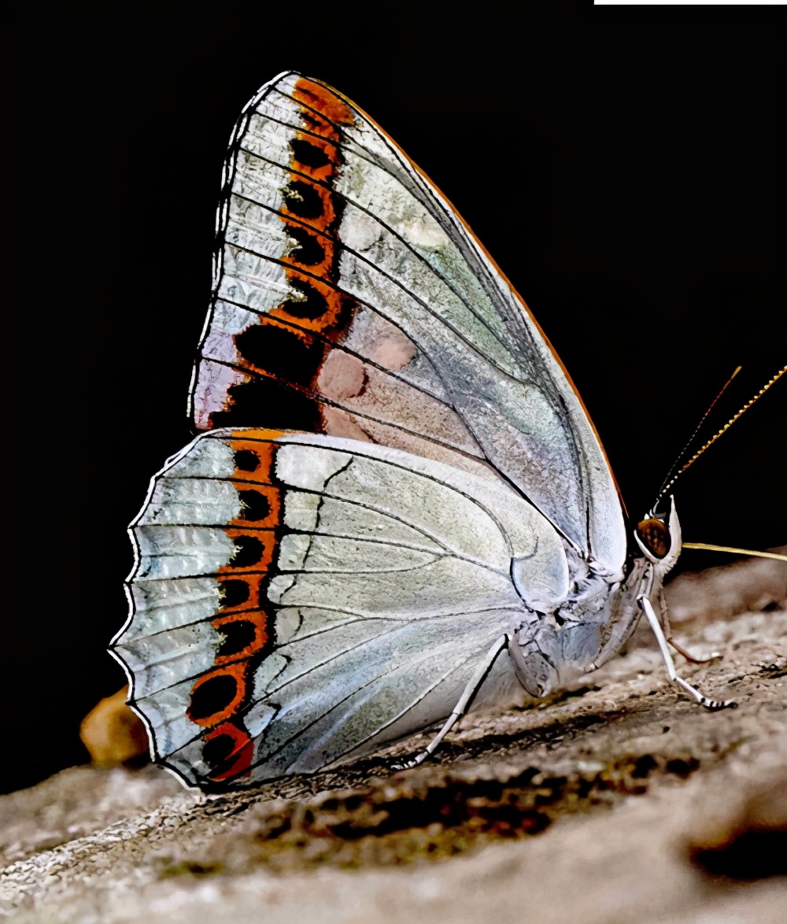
How broad is the butterfly? (in meters)
Answer:
0.038
Depth estimate for the butterfly, please. (in meters)
Answer:
0.086
